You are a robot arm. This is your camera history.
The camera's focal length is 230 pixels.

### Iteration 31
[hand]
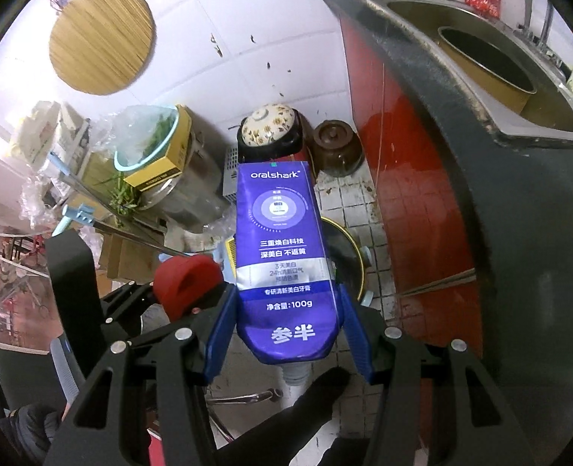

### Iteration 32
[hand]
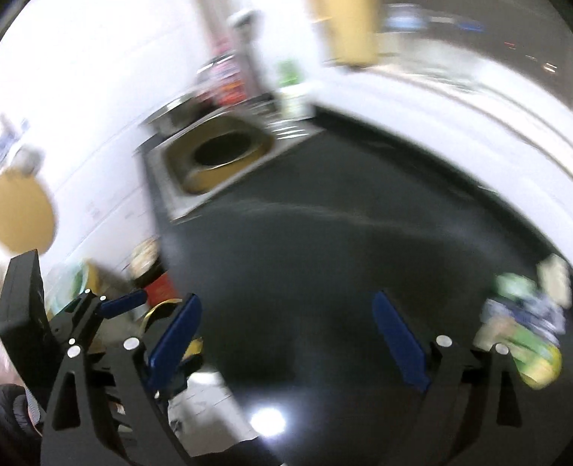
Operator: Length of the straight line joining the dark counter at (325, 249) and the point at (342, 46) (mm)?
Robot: about 407 mm
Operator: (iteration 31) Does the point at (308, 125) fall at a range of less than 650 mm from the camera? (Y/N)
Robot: N
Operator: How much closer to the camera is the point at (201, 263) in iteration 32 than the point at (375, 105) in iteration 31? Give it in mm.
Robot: 115 mm
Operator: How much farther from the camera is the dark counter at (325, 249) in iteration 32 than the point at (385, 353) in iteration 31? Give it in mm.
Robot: 279 mm
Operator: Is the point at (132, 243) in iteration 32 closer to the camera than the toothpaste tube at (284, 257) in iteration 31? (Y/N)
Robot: N
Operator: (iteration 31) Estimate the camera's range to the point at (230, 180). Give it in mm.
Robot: about 994 mm
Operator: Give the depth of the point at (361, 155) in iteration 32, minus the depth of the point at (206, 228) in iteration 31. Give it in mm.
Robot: -566 mm
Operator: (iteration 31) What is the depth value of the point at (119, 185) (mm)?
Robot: about 740 mm
